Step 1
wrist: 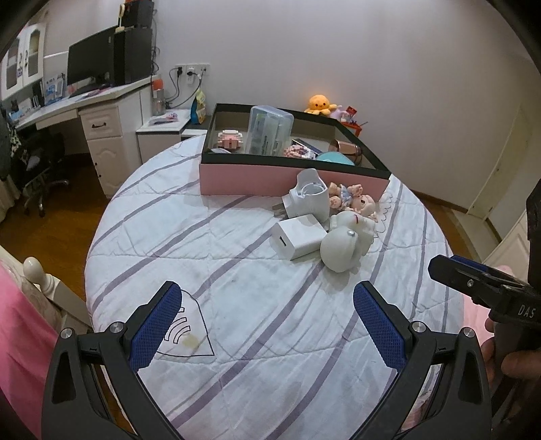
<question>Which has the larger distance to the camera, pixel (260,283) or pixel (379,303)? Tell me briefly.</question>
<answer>Pixel (260,283), I'd say.</answer>
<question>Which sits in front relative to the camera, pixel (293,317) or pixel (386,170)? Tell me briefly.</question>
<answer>Closer: pixel (293,317)</answer>
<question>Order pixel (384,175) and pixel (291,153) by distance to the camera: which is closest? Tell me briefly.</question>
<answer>Pretty sure it's pixel (384,175).</answer>
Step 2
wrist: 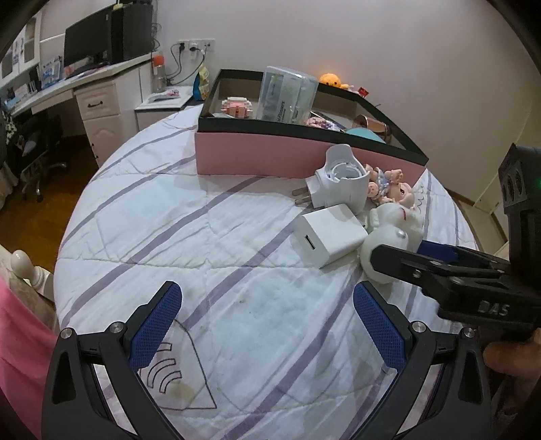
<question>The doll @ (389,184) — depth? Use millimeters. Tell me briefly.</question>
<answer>It's roughly 191mm from the lens.</answer>
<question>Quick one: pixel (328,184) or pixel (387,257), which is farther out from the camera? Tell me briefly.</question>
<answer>I'd go with pixel (328,184).</answer>
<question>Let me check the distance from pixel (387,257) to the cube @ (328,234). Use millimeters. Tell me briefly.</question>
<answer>Looks like 48mm.</answer>
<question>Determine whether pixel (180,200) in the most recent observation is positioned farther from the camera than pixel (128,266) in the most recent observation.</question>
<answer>Yes.</answer>
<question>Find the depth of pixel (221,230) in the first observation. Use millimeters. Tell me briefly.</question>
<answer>Maybe 224mm.</answer>
